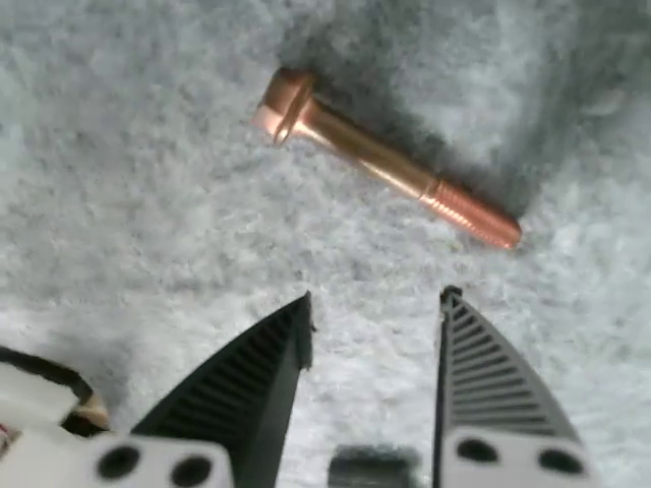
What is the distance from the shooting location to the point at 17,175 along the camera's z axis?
0.158 m

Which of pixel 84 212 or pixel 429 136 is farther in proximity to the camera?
pixel 84 212

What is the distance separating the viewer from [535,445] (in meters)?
0.070

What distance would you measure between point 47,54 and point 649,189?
0.165 m

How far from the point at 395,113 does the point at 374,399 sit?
11.0cm

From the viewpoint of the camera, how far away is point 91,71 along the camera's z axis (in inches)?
5.13

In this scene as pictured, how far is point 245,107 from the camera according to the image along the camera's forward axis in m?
0.125

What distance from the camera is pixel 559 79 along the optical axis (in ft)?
0.344

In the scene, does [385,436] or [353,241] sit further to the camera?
[385,436]

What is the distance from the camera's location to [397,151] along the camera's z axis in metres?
0.119

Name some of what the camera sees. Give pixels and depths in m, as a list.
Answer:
- single copper bolt (387, 169): 0.118 m

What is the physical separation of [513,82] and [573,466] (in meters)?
0.081

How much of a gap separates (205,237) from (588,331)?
0.404 feet

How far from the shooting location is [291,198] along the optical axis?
0.137 metres

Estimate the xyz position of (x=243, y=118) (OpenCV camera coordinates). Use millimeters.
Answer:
(-23, -35, 127)

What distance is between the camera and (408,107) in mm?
116

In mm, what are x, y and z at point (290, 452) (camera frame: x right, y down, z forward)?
(-16, 95, 210)

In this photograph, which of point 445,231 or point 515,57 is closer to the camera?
point 515,57
